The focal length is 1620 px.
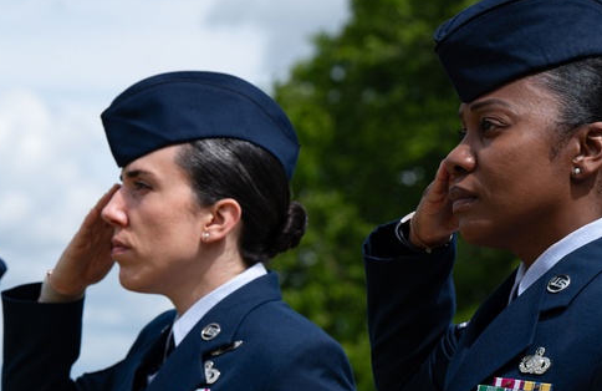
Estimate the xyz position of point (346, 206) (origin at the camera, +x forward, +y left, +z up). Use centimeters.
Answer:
(2293, -64, -15)

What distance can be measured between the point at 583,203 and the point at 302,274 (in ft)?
65.4

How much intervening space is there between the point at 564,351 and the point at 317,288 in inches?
755

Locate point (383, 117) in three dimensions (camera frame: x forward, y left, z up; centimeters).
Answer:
(2412, -121, 114)

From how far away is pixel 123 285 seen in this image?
3.80m

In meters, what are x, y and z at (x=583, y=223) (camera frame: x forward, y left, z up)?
(2.99, -0.51, -0.05)

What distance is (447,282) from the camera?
3.52 metres

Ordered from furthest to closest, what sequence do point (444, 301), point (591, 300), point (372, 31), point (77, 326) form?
1. point (372, 31)
2. point (77, 326)
3. point (444, 301)
4. point (591, 300)

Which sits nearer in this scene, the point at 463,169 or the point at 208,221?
the point at 463,169

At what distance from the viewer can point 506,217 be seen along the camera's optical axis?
2976 mm

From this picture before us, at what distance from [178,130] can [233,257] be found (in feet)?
1.07

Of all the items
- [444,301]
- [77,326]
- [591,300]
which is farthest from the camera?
[77,326]

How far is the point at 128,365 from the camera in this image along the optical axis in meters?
4.04

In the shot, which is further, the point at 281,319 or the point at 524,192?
the point at 281,319

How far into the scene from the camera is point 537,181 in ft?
9.65

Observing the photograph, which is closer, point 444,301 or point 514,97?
point 514,97

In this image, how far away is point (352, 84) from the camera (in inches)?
961

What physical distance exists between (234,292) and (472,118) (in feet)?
3.16

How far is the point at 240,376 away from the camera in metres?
3.60

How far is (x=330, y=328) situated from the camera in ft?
73.1

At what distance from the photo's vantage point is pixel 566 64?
9.78 ft

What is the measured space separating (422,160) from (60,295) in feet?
63.3

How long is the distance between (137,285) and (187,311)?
0.45ft
